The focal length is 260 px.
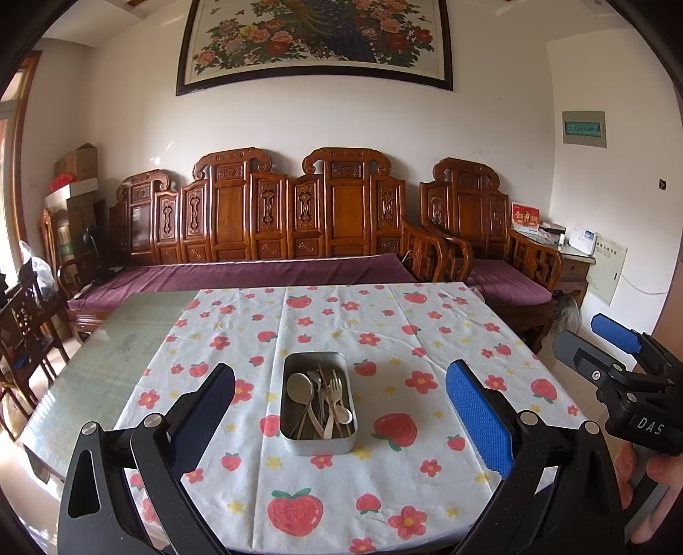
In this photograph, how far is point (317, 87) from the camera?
123.4 cm

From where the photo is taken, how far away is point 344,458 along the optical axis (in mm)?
364

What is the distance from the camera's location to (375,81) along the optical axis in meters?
1.232

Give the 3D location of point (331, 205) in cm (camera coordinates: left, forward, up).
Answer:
(5.9, 147.7, 49.2)

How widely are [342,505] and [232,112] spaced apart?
1841 millimetres

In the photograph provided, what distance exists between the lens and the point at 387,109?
1319 millimetres

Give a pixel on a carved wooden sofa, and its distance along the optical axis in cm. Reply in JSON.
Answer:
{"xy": [265, 222], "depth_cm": 147.0}

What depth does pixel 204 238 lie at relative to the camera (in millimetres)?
1452

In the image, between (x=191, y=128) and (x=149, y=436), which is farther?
(x=191, y=128)

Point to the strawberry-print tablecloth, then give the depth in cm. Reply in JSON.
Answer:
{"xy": [384, 333], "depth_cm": 68.2}

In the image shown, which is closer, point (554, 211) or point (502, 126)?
point (502, 126)

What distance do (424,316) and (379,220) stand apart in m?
0.902

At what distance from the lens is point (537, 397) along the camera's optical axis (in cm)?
43.7

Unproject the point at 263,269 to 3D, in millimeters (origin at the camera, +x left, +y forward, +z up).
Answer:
(413, 1355, 111)

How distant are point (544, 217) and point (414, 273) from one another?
1421 mm

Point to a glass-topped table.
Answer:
(107, 354)

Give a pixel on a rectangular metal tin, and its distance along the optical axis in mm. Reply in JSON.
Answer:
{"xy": [318, 444], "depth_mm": 348}

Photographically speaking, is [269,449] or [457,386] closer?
[457,386]

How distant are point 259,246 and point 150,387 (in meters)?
1.155

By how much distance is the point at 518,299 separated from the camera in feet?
3.537

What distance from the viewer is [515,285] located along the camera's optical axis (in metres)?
1.171
